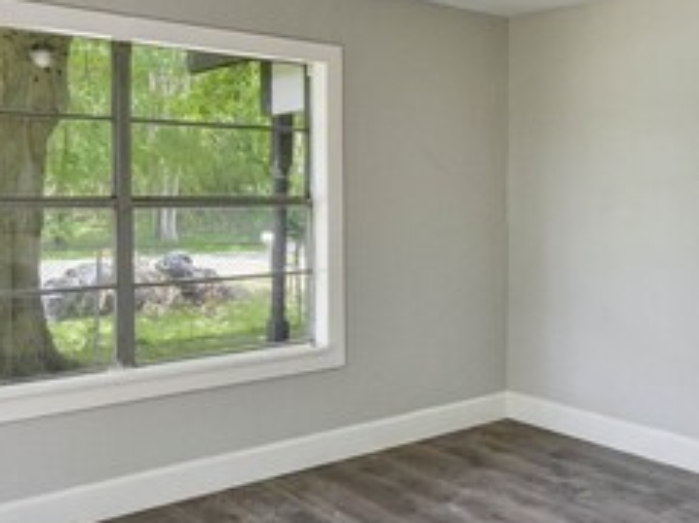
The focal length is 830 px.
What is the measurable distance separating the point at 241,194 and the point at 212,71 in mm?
590

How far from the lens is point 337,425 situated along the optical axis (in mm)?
4293

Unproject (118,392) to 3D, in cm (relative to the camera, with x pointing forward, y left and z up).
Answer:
(361, 93, -53)

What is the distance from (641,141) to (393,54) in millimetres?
1389

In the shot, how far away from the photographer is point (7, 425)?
3.38 meters

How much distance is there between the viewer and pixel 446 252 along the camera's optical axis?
4.67 metres

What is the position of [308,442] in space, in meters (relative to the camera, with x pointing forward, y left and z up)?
(4.18, 0.17, -0.86)

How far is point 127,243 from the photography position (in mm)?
3681

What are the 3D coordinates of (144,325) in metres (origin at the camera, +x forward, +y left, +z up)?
(3.77, 0.87, -0.26)

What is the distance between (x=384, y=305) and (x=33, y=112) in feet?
6.34

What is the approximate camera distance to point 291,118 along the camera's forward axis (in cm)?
416

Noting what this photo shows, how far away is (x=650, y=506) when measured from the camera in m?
3.56

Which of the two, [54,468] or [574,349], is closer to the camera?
[54,468]

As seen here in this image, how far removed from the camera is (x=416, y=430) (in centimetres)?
458

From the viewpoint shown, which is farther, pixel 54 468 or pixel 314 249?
pixel 314 249

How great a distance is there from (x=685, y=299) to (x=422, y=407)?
1528mm

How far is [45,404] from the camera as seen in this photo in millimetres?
3441

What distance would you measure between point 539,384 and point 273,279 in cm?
171

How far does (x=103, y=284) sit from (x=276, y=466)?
118 cm

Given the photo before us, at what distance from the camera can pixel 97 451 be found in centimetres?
360

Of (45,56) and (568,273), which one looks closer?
(45,56)
